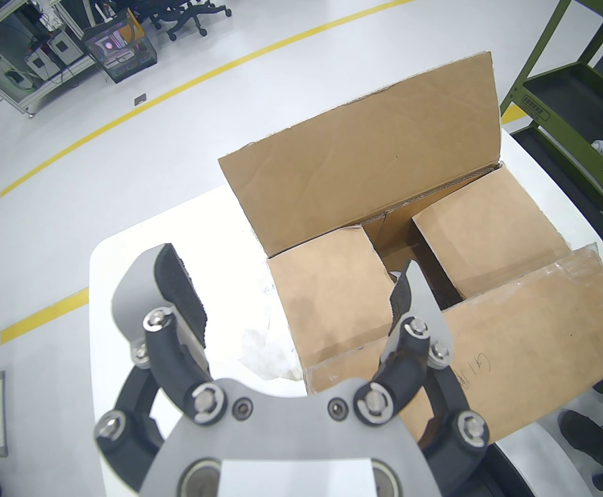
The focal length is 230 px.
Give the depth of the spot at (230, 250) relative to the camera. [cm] 47.0 centimetres
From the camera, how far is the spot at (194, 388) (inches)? 2.4 inches
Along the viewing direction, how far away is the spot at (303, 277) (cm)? 25.7 centimetres
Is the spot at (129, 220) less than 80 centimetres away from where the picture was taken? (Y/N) N
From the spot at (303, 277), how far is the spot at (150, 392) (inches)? 7.6 inches
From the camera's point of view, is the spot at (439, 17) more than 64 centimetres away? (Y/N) Y
